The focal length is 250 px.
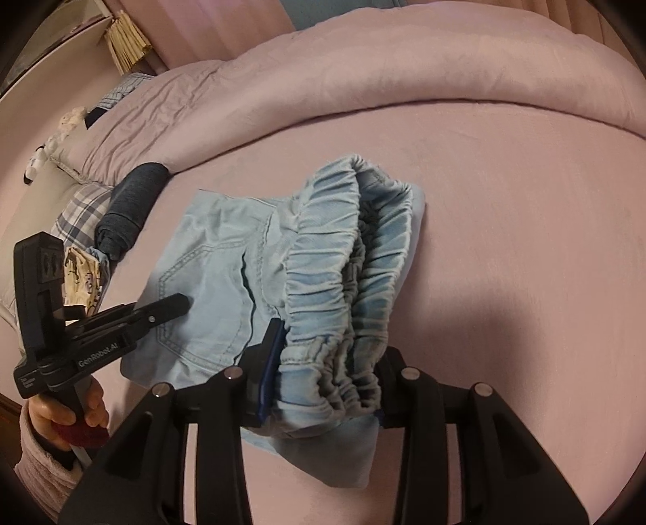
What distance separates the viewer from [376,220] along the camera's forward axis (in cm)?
11.2

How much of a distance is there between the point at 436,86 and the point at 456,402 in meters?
0.29

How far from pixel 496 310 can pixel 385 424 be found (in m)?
0.09

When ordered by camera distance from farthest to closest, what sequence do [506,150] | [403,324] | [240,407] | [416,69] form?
[416,69]
[506,150]
[403,324]
[240,407]

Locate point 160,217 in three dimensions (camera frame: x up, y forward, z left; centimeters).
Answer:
(8.5, 36.4, 29.0)

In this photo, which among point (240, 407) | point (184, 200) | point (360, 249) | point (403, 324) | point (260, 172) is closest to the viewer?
point (240, 407)

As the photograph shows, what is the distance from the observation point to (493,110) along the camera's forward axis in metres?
0.18

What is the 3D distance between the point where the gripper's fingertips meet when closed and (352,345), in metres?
0.04

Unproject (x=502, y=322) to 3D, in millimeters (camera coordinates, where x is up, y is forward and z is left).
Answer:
(-30, 103, -95)

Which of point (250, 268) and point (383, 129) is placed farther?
point (383, 129)

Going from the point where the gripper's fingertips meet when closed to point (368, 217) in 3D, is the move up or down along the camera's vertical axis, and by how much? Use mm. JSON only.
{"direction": "up", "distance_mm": 59}

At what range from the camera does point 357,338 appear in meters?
0.09

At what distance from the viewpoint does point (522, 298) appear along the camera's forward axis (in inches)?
4.07

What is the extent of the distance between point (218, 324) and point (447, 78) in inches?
12.63

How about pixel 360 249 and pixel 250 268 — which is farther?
pixel 250 268

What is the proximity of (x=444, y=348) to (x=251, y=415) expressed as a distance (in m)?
0.10

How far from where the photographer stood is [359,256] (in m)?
0.10

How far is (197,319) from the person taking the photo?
0.549 feet

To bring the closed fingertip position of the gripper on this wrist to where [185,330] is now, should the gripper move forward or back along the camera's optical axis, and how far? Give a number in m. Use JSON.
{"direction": "forward", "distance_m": 0.037}

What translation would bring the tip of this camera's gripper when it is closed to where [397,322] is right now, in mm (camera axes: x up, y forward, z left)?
(5, 1, -40)

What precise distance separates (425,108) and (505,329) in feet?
0.80

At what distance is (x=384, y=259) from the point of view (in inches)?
4.11

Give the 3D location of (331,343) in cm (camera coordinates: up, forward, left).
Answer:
(-2.7, 8.2, -0.3)

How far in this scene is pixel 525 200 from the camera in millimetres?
128

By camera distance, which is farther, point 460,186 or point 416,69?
point 416,69

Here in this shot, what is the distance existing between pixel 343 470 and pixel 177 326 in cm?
15.6

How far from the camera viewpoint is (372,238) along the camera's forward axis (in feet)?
0.36
